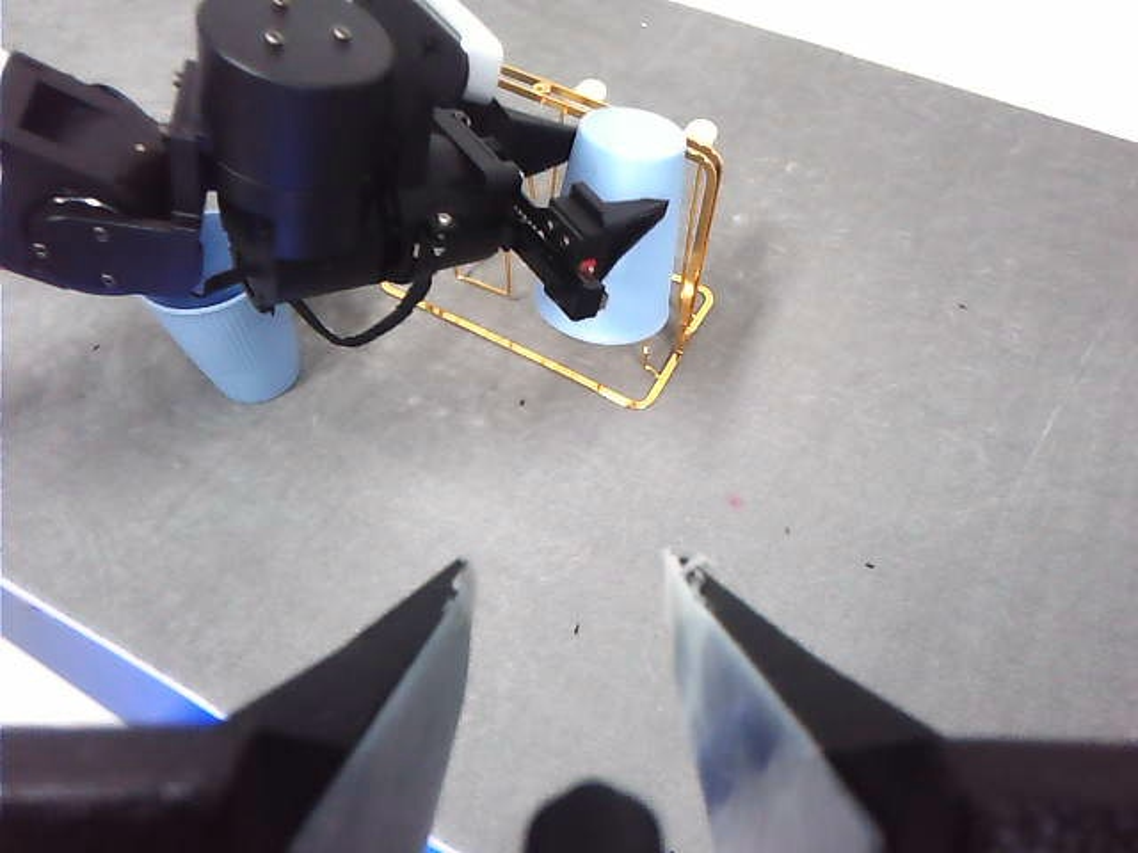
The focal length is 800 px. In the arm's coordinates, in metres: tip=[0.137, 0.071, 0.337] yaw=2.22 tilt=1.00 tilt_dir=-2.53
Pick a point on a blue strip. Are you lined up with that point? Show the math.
Blue strip: pixel (88, 660)
Spot straight below the gripper: below the picture
Offset right in the picture ≈ -0.251 m
Offset up in the picture ≈ 0.095 m
Picture right, in the arm's axes = (cos(yaw), sin(yaw)) = (cos(2.22), sin(2.22)) = (-0.605, 0.797)
Picture up, in the arm's axes = (-sin(yaw), cos(yaw)) = (-0.797, -0.605)
Move = offset right · picture right + offset up · picture up = -0.251 · (-0.605, 0.797) + 0.095 · (-0.797, -0.605) = (0.076, -0.258) m
Goal = tip + move = (0.137, 0.071) + (0.076, -0.258) = (0.213, -0.187) m
Distance to move = √(0.076² + (-0.258)²) = 0.269 m
Lined up (within 0.02 m)? 0.269 ≥ 0.02, so no
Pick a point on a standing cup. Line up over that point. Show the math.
Standing cup: pixel (239, 349)
Spot straight below the gripper: below the picture
Offset right in the picture ≈ -0.192 m
Offset up in the picture ≈ 0.262 m
Picture right, in the arm's axes = (cos(yaw), sin(yaw)) = (cos(2.22), sin(2.22)) = (-0.605, 0.797)
Picture up, in the arm's axes = (-sin(yaw), cos(yaw)) = (-0.797, -0.605)
Move = offset right · picture right + offset up · picture up = -0.192 · (-0.605, 0.797) + 0.262 · (-0.797, -0.605) = (-0.093, -0.312) m
Goal = tip + move = (0.137, 0.071) + (-0.093, -0.312) = (0.044, -0.241) m
Distance to move = √((-0.093)² + (-0.312)²) = 0.326 m
Lined up before the move (within 0.02 m)? 0.326 ≥ 0.02, so no
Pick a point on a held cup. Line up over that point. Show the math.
Held cup: pixel (628, 162)
Spot straight below the gripper: below the picture
Offset right in the picture ≈ 0.025 m
Offset up in the picture ≈ 0.243 m
Picture right, in the arm's axes = (cos(yaw), sin(yaw)) = (cos(2.22), sin(2.22)) = (-0.605, 0.797)
Picture up, in the arm's axes = (-sin(yaw), cos(yaw)) = (-0.797, -0.605)
Move = offset right · picture right + offset up · picture up = 0.025 · (-0.605, 0.797) + 0.243 · (-0.797, -0.605) = (-0.209, -0.127) m
Goal = tip + move = (0.137, 0.071) + (-0.209, -0.127) = (-0.072, -0.056) m
Distance to move = √((-0.209)² + (-0.127)²) = 0.245 m
Lined up before the move (within 0.02 m)? 0.245 ≥ 0.02, so no
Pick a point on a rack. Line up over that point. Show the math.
Rack: pixel (685, 311)
Spot straight below the gripper: below the picture
Offset right in the picture ≈ 0.087 m
Offset up in the picture ≈ 0.325 m
Picture right, in the arm's axes = (cos(yaw), sin(yaw)) = (cos(2.22), sin(2.22)) = (-0.605, 0.797)
Picture up, in the arm's axes = (-sin(yaw), cos(yaw)) = (-0.797, -0.605)
Move = offset right · picture right + offset up · picture up = 0.087 · (-0.605, 0.797) + 0.325 · (-0.797, -0.605) = (-0.312, -0.127) m
Goal = tip + move = (0.137, 0.071) + (-0.312, -0.127) = (-0.175, -0.056) m
Distance to move = √((-0.312)² + (-0.127)²) = 0.337 m
Lined up before the move (within 0.02 m)? 0.337 ≥ 0.02, so no
